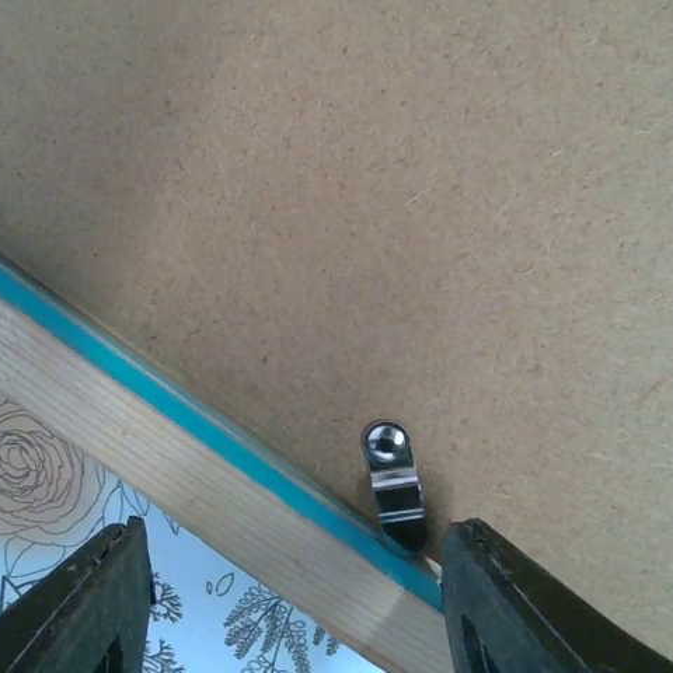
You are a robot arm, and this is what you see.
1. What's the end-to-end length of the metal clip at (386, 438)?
2.2cm
